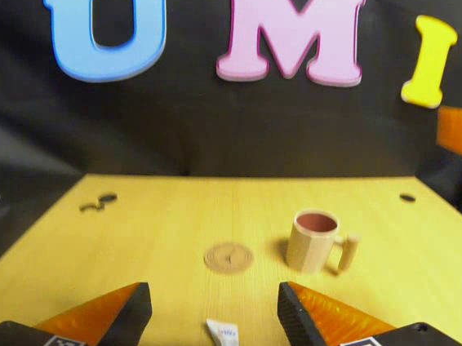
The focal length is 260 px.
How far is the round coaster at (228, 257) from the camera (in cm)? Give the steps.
Actual size ≈ 8.6 cm
Edges: (205, 255), (251, 261)
Size in pixels = √((251 - 205)² + (261 - 255)²) = 46 px
Distance = focal length · actual size / size in pixels = 260 · 8.6 / 46 = 48.6 cm
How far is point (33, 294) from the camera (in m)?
0.318
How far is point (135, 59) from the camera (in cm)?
51.1
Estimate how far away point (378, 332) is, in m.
0.075
